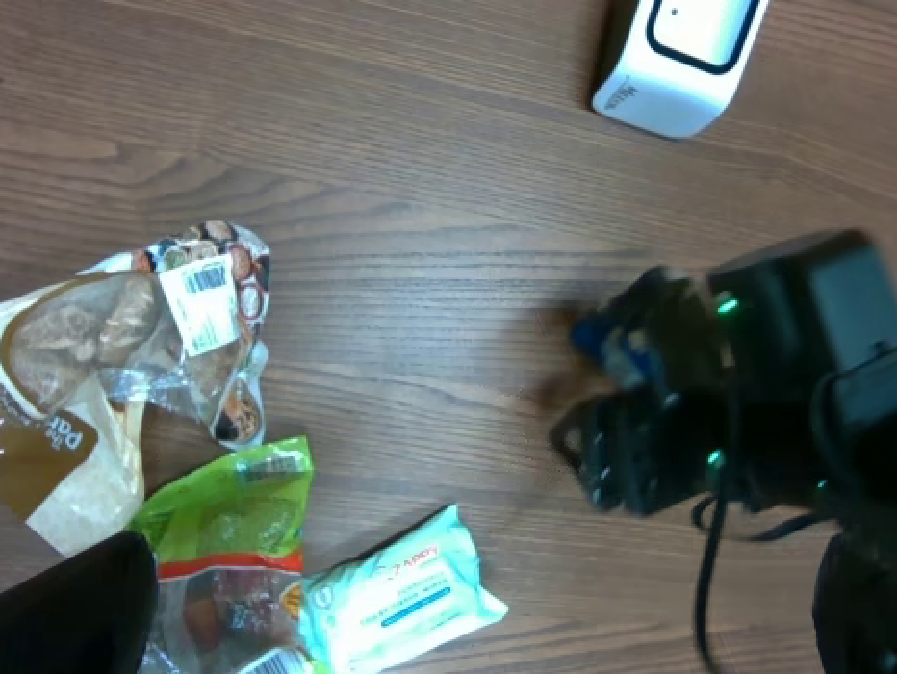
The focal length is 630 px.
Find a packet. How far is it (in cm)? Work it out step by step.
Position in the image: (399, 603)
Edge pixels: (308, 646), (478, 561)
Span in the image = √((478 − 308)² + (646 − 561)²) = 190 px
True span ≈ 12.0 cm
Depth = focal length × true span ÷ span in the image = 630 × 12.0 ÷ 190 = 39.8 cm
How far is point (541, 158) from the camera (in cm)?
46.4
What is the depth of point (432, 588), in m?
0.410
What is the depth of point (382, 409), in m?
0.430
